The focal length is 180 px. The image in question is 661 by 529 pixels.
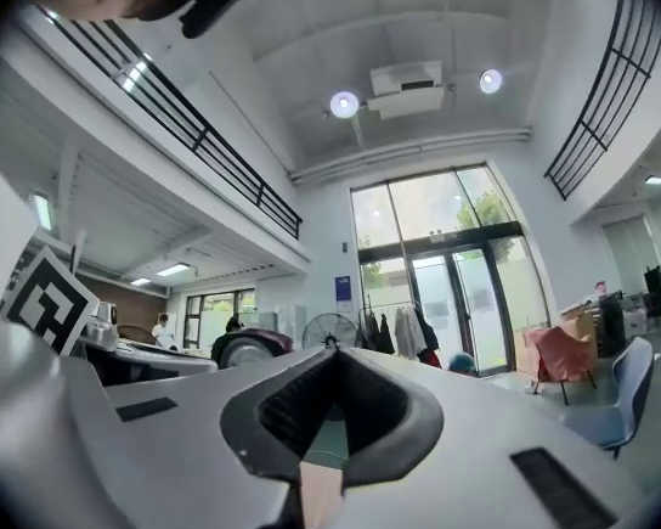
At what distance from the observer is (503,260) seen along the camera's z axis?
274.5cm

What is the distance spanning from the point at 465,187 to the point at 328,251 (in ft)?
11.602

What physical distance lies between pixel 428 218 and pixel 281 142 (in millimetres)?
3743

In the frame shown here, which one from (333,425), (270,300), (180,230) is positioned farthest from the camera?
(270,300)

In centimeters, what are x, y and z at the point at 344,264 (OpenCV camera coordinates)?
(27.5, 0.0, 361.6)

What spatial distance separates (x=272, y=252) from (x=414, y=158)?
12.622 feet

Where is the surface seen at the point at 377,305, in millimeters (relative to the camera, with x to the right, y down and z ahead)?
(866, 774, 3307)

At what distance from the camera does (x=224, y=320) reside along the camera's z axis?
4.545 m

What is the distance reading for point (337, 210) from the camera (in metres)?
4.133

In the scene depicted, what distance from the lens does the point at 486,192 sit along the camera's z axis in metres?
3.234

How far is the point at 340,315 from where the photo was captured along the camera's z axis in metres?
3.211

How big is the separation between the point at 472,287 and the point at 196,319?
722.6 centimetres

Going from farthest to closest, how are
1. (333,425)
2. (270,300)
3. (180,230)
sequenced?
(270,300)
(180,230)
(333,425)

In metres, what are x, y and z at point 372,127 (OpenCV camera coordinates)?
(1.026, -3.464, 3.885)

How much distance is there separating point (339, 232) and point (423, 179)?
97.91 inches

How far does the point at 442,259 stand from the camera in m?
3.230

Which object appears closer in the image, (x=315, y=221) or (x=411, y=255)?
(x=411, y=255)

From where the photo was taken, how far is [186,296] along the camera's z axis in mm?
5205

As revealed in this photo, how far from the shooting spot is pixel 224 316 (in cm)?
457.3

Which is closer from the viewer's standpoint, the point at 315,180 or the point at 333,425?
the point at 333,425

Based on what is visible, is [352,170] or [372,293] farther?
[352,170]

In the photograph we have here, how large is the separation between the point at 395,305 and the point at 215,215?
3.016m

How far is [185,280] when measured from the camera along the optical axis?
4.765m
